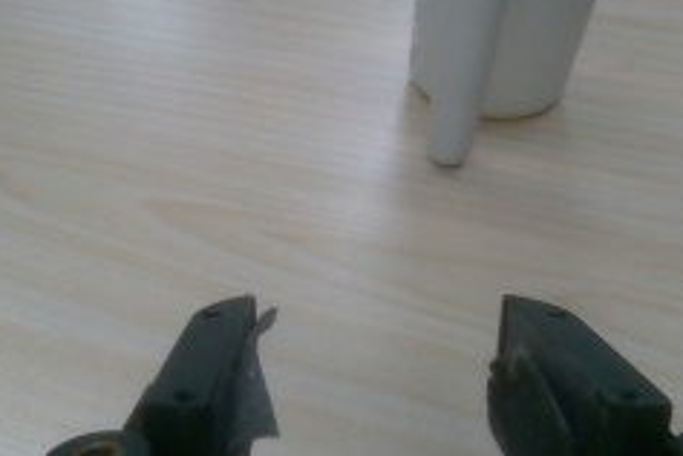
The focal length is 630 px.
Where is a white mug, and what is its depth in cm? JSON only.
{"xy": [502, 7], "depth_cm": 19.8}
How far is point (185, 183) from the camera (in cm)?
24.4
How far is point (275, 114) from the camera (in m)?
0.275
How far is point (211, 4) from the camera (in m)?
0.347
